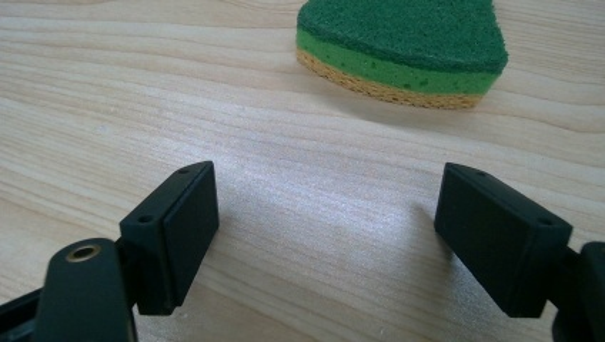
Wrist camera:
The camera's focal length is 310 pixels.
[request] Estimate how far from the lens the surface at (73,23) is. Tell me briefly.
[reply] 0.152m from the camera.
[request] please estimate depth for the sponge @ (404,49)
Tell me briefly.
[reply] Depth: 0.108m.
[request] Order the surface at (187,312) and the surface at (505,157) by distance to the camera: which is closest? Answer in a sentence.
[reply] It looks like the surface at (187,312) is nearer.
[request] Which is closer to where the photo was taken from, the surface at (468,43) or the surface at (139,27)? Answer in a sentence.
[reply] The surface at (468,43) is nearer the lens.
[request] Tell me how far into the scene the surface at (207,84) sits, measured from the camera. Answer in a sentence.
[reply] The camera is 0.134m from the surface at (207,84).
[request] distance camera the surface at (567,207)
Tell me briefly.
[reply] 0.109m.
[request] Find the distance between the sponge @ (404,49) and the surface at (139,27). Tell me briefly.
[reply] Somewhere around 0.126m.
